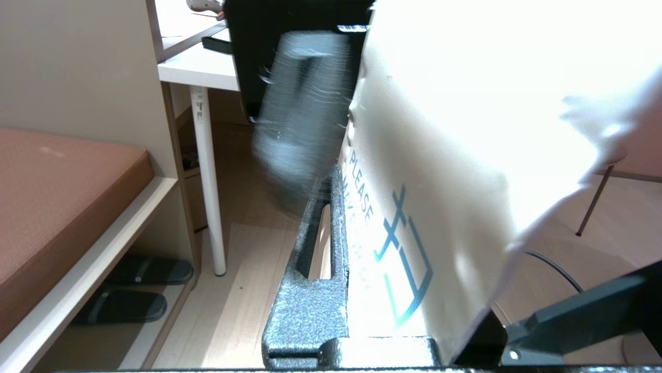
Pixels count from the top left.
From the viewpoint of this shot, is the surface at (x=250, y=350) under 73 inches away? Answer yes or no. Yes.
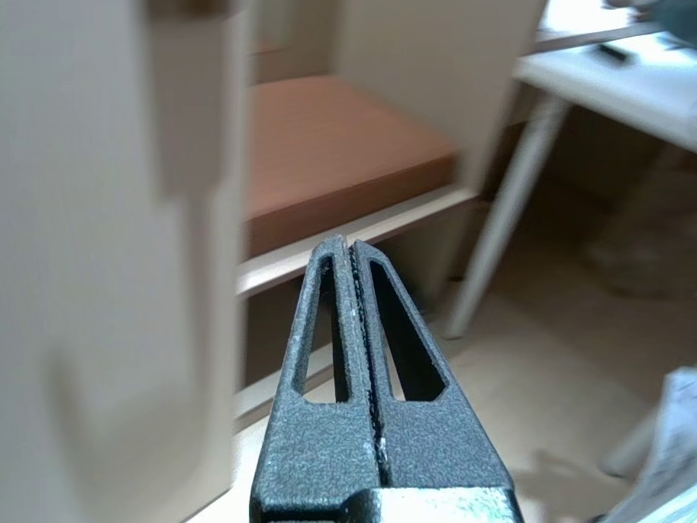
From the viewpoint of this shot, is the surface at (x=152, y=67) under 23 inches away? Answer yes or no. Yes.
